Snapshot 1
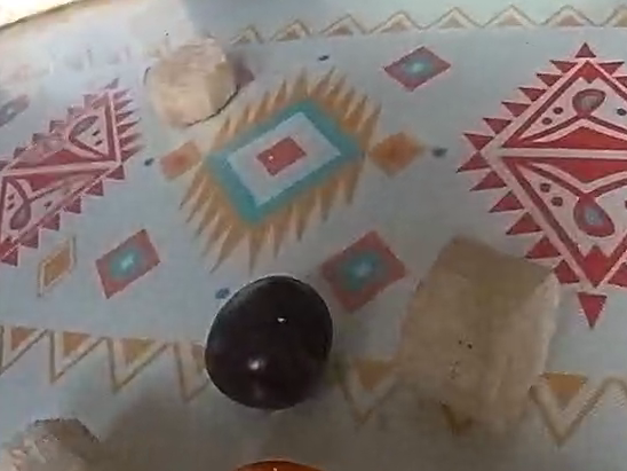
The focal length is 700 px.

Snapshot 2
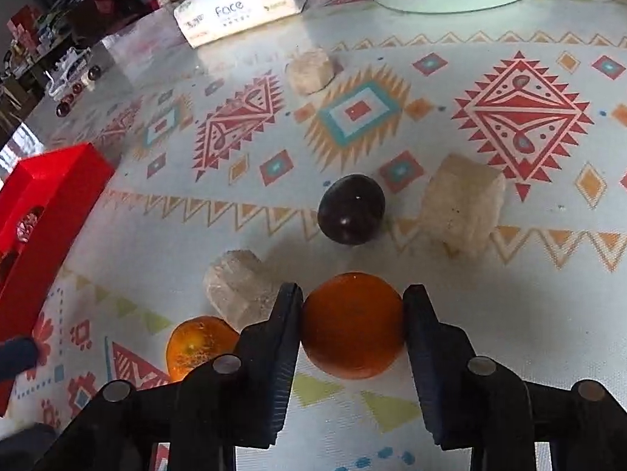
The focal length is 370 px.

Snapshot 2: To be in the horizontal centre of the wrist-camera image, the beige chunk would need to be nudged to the left.
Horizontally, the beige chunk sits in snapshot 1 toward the right.
